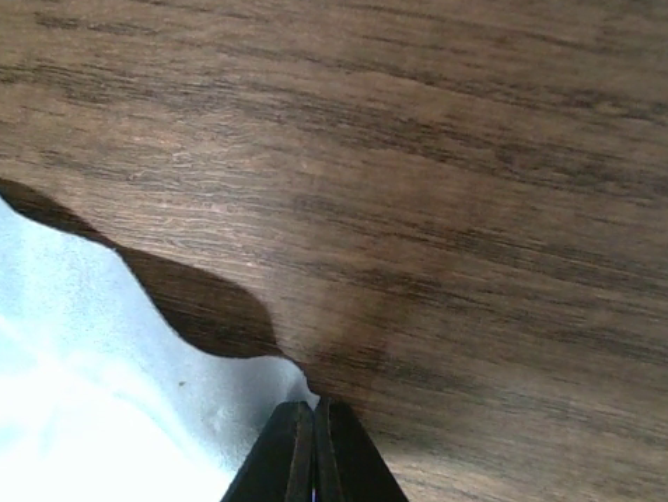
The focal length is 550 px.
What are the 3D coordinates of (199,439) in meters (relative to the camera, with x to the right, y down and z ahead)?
(-0.025, 0.034, 0.099)

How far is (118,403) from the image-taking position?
0.100 meters

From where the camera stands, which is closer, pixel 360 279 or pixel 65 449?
pixel 360 279

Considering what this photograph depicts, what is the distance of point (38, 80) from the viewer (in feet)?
0.256

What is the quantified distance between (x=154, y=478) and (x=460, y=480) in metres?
0.058

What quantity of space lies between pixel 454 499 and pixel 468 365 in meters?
0.029

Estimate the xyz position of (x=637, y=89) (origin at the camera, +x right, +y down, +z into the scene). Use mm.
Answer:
(37, -20, 67)

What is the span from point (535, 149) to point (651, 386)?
0.135 ft

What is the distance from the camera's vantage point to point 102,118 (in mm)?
79

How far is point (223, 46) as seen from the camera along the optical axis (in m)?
0.072

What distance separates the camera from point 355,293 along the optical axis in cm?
8.5

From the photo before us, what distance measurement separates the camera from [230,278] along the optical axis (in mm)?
87

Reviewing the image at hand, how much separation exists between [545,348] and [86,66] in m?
0.079

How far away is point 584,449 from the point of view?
0.090 meters

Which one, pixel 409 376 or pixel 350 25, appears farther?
pixel 409 376

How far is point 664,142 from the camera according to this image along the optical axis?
0.228 feet

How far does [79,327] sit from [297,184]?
4.8 cm

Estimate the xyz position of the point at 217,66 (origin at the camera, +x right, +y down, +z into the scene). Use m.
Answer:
(-0.016, -0.025, 0.074)

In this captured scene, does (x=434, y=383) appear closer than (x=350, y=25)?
No

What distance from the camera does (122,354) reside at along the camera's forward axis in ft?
0.311

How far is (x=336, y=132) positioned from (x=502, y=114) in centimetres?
2.2
